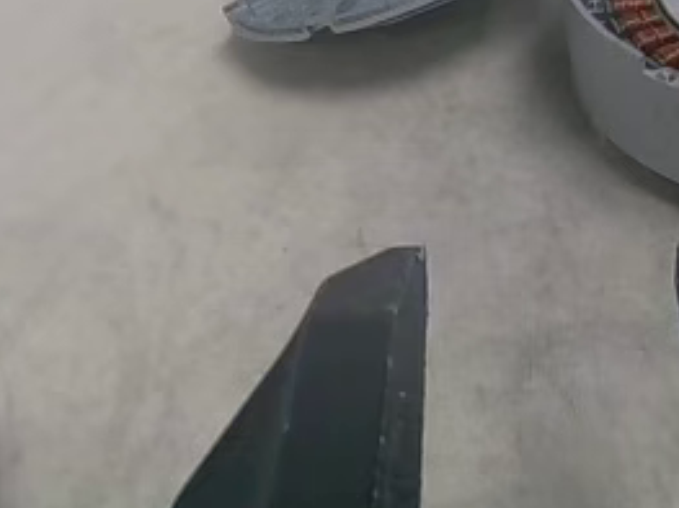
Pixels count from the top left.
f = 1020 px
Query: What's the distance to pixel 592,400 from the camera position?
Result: The depth is 14.2 centimetres.
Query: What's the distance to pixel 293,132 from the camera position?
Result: The depth is 20.0 centimetres.
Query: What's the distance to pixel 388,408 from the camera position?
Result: The depth is 7.6 centimetres.
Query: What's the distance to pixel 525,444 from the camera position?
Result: The depth is 13.9 centimetres.
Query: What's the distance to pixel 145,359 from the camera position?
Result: The depth is 16.8 centimetres.
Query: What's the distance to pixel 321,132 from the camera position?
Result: The depth is 19.8 centimetres.
